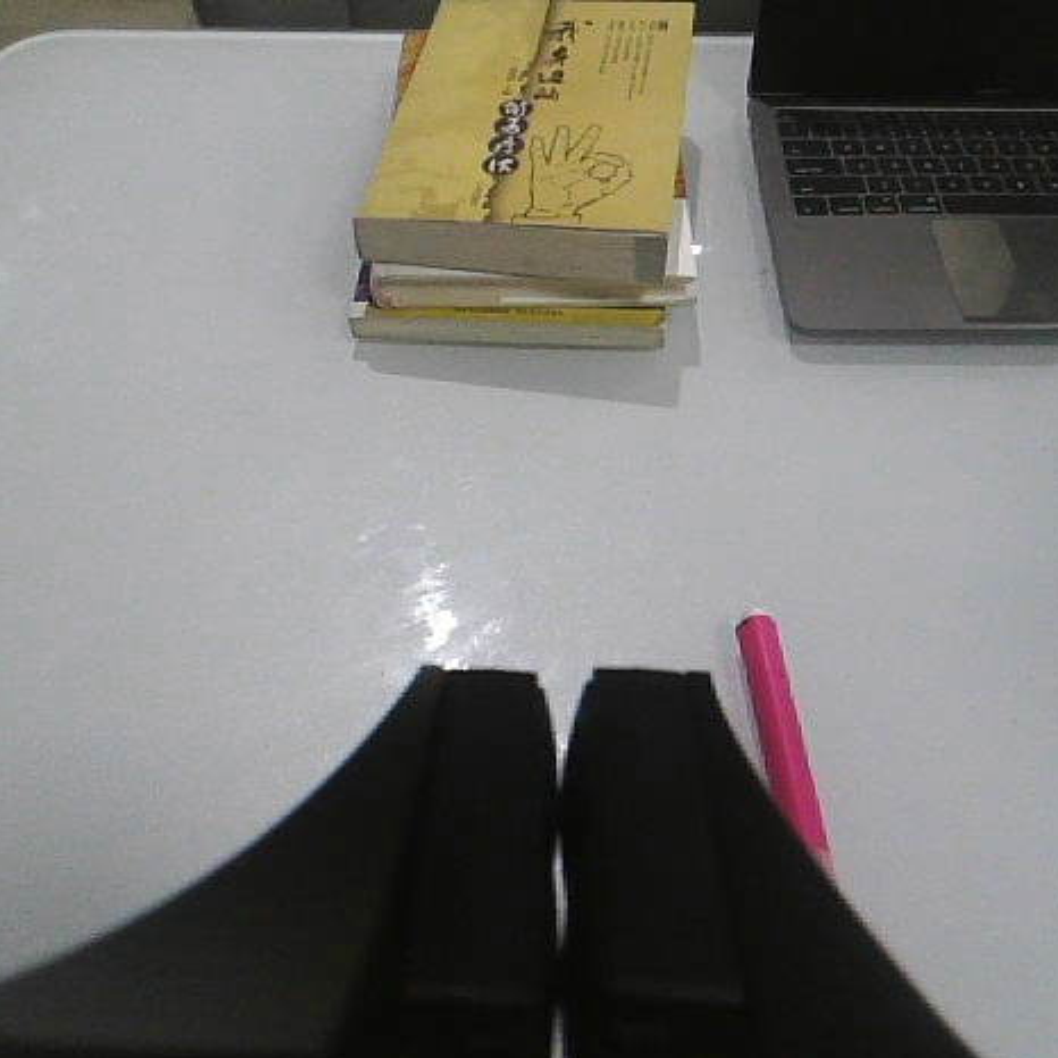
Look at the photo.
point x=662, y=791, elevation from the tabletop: 284 mm
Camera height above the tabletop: 372 mm
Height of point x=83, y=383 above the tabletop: 0 mm
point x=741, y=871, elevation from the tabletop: 290 mm
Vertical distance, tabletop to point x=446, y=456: 0 mm
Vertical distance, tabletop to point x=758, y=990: 298 mm
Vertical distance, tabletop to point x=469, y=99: 64 mm
